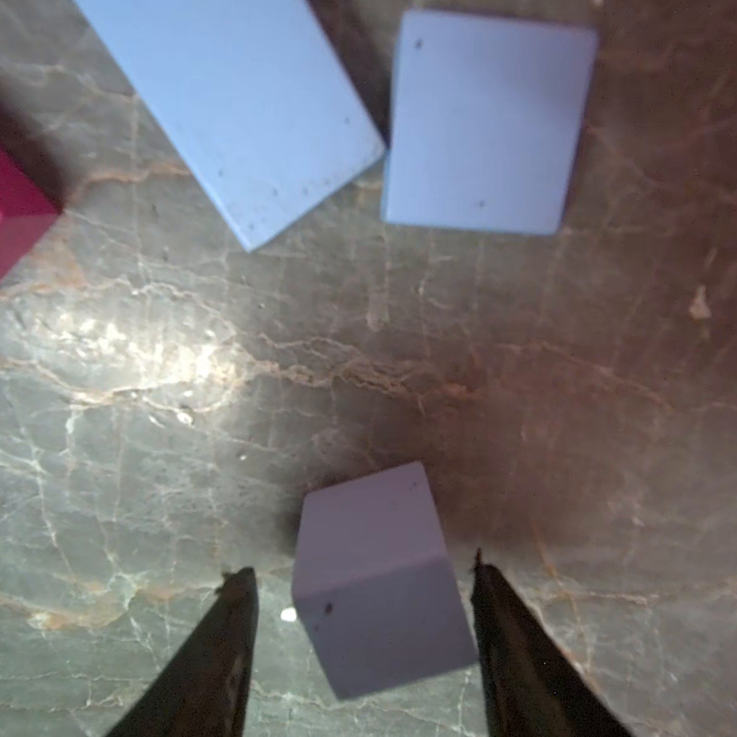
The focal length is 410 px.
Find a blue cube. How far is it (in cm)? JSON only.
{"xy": [370, 530], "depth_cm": 8.3}
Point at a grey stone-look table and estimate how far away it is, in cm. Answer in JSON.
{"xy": [673, 382], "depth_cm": 9.8}
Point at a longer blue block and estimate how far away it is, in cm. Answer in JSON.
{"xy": [252, 109], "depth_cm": 6.4}
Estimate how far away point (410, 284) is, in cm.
8.8
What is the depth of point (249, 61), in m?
0.062
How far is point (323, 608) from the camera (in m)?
0.077
